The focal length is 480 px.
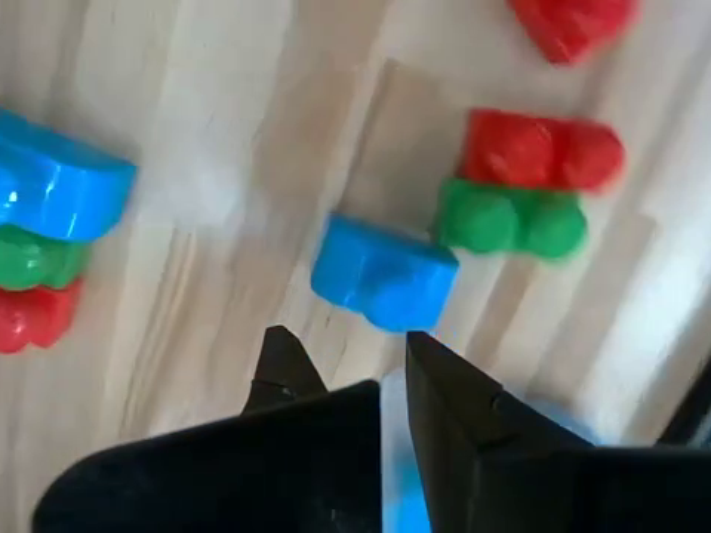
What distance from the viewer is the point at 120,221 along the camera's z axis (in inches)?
8.90

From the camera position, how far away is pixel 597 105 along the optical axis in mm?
224

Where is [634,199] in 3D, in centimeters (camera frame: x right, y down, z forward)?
(14.3, -3.4, 24.0)

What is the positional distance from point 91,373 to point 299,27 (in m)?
0.200

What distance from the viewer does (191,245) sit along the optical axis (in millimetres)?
232

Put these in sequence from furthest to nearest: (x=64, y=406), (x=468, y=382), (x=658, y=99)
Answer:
(x=64, y=406) → (x=658, y=99) → (x=468, y=382)

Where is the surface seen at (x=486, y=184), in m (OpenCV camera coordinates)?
(0.057, -0.036, 0.208)

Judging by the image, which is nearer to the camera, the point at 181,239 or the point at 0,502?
the point at 181,239

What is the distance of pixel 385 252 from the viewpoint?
20.4 cm

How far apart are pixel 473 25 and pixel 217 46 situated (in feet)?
0.367

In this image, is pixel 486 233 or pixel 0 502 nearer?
pixel 486 233

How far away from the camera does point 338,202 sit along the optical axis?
0.230 meters

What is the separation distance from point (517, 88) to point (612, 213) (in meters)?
0.083

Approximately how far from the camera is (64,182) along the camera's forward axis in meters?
0.181

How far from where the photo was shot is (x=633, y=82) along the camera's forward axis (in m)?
0.221

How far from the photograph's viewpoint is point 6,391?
0.820 feet
